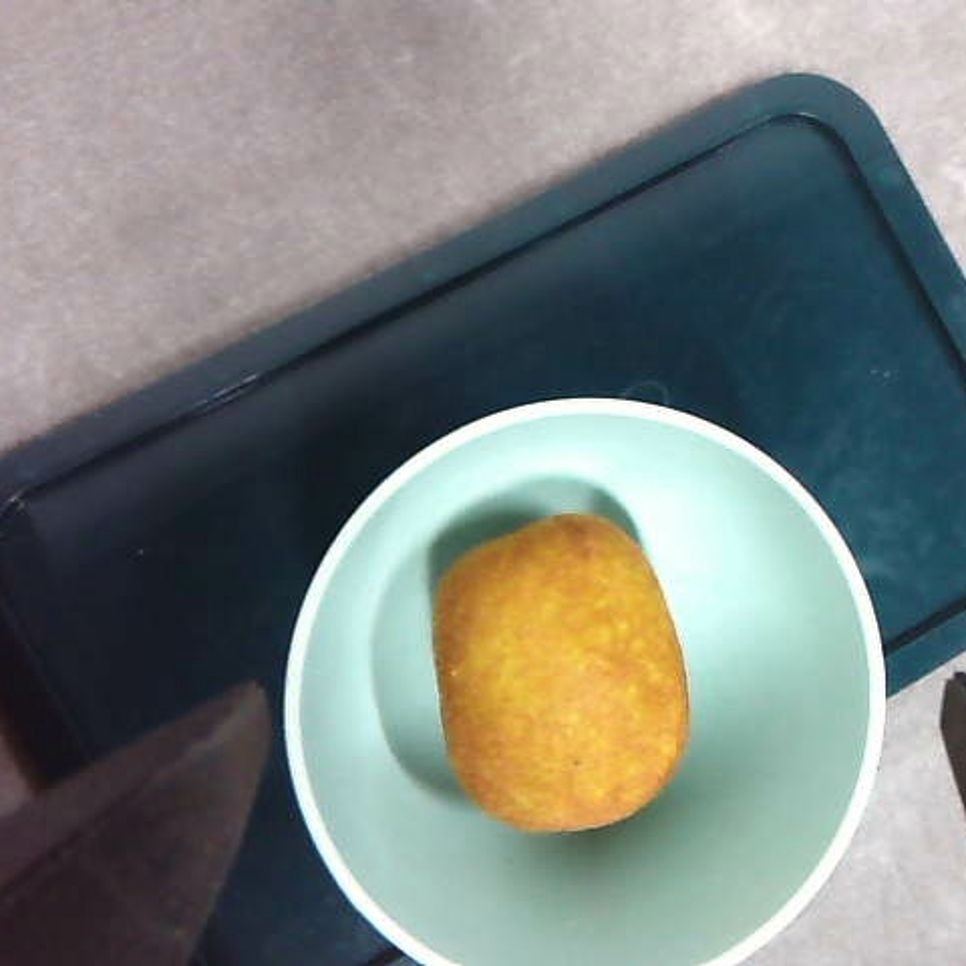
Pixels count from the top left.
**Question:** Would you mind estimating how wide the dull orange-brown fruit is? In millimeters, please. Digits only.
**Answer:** 56

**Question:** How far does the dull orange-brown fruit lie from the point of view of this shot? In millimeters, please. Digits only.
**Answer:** 196

